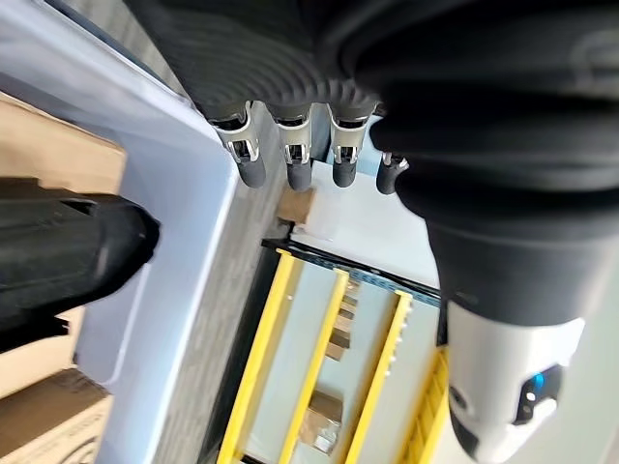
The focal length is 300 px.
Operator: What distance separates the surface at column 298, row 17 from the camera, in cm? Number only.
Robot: 5.7
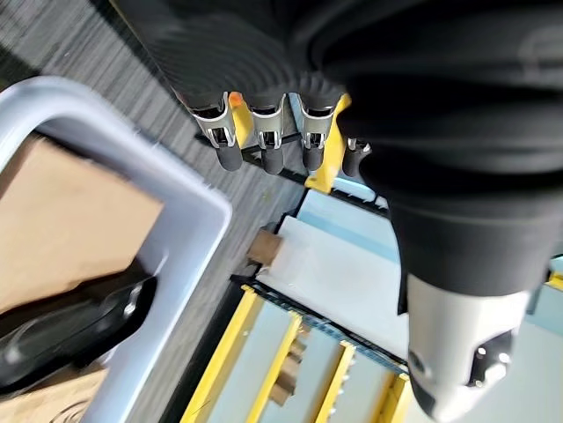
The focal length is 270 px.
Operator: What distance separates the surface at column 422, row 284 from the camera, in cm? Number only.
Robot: 6.7
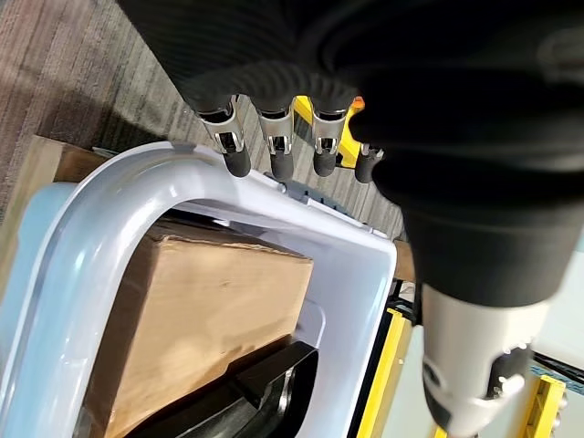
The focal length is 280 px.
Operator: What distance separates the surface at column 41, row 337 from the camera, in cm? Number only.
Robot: 11.0
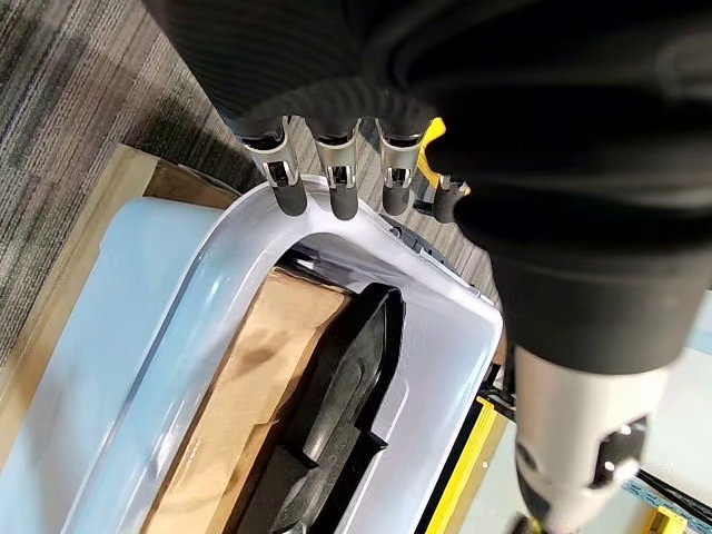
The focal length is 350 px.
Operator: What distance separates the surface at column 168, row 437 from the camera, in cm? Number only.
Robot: 14.9
